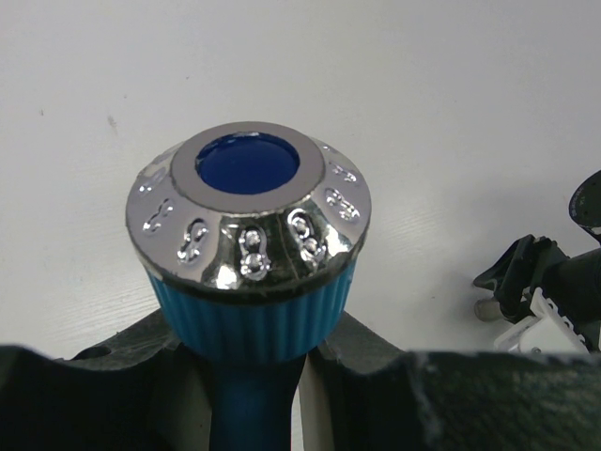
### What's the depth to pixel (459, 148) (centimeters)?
54.4cm

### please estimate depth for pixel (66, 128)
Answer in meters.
0.437m

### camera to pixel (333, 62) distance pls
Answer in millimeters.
542mm

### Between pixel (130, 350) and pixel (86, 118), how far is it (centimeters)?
45.2cm

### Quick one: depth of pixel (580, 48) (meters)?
0.651m

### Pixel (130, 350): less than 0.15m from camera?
yes

